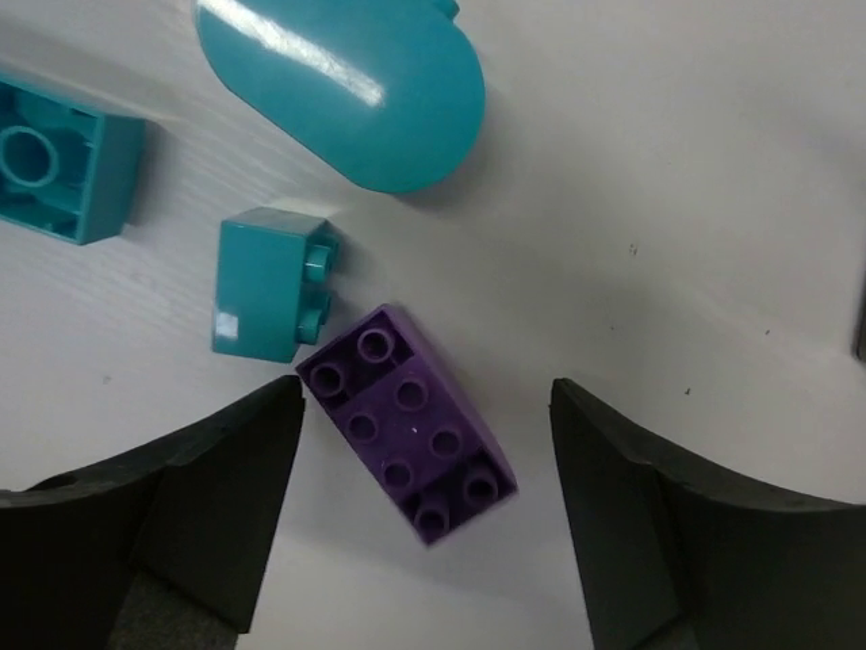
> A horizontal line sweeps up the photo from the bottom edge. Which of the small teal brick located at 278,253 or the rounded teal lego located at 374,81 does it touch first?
the small teal brick
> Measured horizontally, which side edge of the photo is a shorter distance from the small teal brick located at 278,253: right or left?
left
